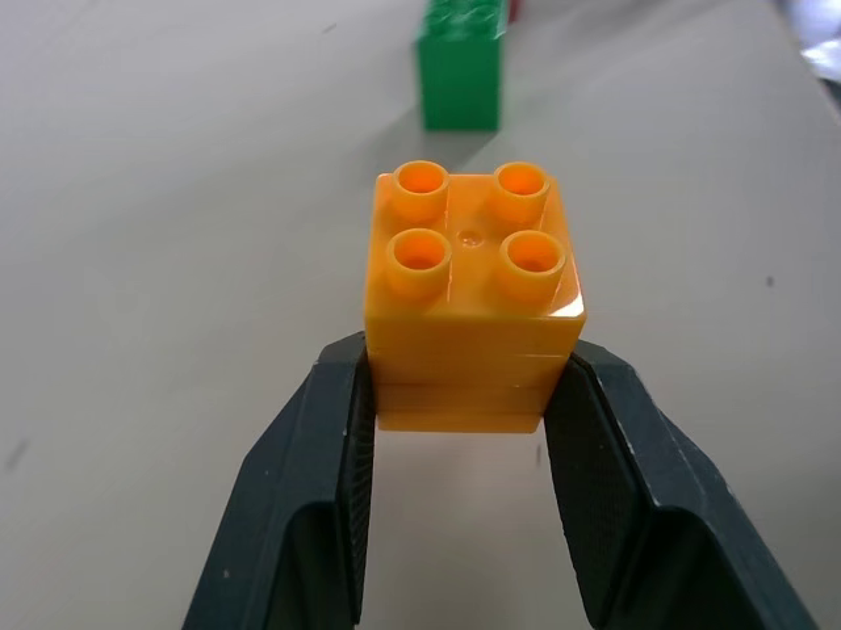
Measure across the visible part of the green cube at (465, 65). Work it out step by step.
True span ≈ 3.3 cm
Opposite edges: (416, 64), (500, 66)
Span in pixels = √((500 - 416)² + (66 - 64)²) = 84 px
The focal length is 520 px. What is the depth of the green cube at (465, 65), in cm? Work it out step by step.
Depth = focal length × true span / span in pixels = 520 × 3.3 / 84 = 20.4 cm
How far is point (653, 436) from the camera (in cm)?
6.6
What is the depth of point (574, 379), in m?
0.082
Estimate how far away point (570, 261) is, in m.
0.084
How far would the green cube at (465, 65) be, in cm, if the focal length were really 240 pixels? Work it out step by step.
Depth = focal length × true span / span in pixels = 240 × 3.3 / 84 = 9.4 cm
